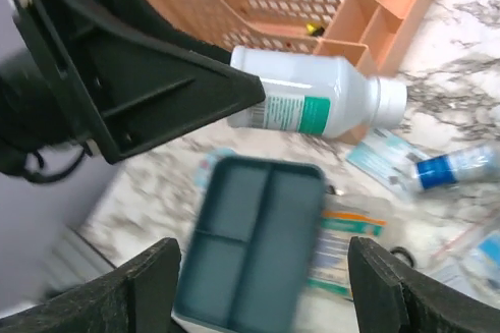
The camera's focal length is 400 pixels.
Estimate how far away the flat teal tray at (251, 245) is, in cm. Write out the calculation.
True size ≈ 21.6 cm
Edge pixels: (227, 332), (278, 161)
Apparent size = sqrt((278 - 227)^2 + (332 - 161)^2) = 178 px
Distance = focal length * true size / apparent size = 400 * 21.6 / 178 = 48.5 cm
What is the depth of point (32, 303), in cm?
67.2
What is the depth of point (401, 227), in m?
0.443
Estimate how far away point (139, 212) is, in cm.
63.7
